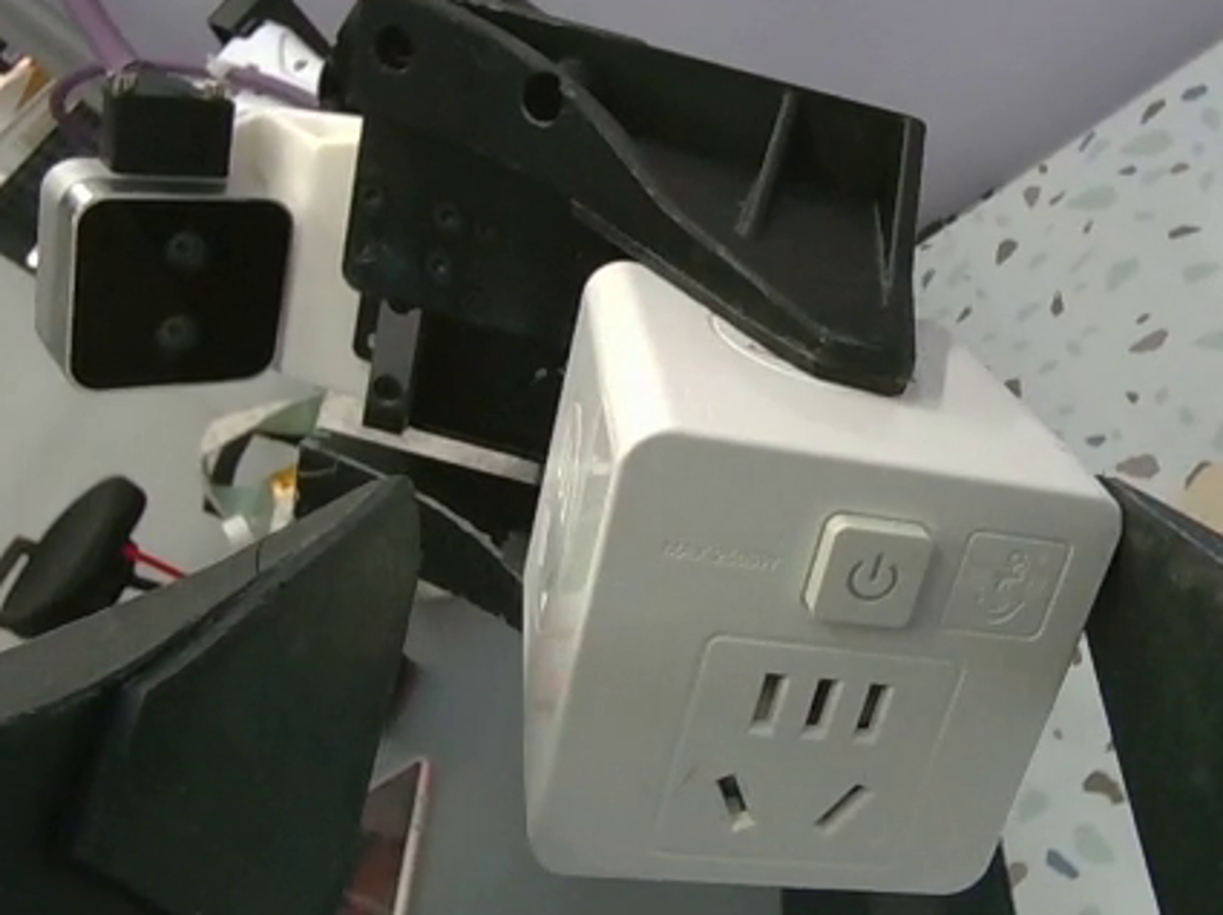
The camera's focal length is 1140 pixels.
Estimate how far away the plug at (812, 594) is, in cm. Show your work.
Physical size ≈ 5.5 cm
Endpoints: (753, 882), (854, 392)
Size in the image = √((854 - 753)² + (882 - 392)²) = 500 px
Distance = focal length × physical size / size in the image = 1140 × 5.5 / 500 = 12.5 cm
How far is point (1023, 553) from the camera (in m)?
0.119
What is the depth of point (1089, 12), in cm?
70.6
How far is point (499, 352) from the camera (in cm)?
23.7
